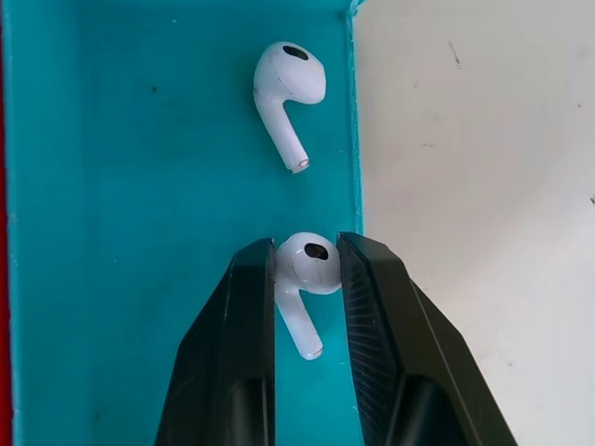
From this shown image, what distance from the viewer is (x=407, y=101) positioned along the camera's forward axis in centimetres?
14.2

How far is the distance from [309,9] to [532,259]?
0.121 metres

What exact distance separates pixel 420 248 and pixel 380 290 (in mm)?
76

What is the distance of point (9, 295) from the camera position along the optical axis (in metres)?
0.082

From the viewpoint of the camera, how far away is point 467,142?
0.148 m

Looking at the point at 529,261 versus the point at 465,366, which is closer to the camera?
the point at 465,366

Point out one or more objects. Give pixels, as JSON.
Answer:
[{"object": "teal tray", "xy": [118, 227]}]

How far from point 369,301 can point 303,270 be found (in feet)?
0.094

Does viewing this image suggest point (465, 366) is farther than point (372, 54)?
No

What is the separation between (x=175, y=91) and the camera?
12.0cm

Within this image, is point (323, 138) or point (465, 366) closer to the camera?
point (465, 366)

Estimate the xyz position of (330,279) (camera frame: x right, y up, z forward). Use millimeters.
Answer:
(8, -14, 99)

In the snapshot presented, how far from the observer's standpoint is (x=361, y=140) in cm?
13.6

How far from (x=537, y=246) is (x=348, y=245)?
103 millimetres

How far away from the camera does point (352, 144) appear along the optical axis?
5.30 inches

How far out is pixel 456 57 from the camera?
14.8 centimetres

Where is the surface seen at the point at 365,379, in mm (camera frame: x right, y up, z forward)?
(12, -29, 74)

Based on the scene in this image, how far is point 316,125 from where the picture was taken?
131mm
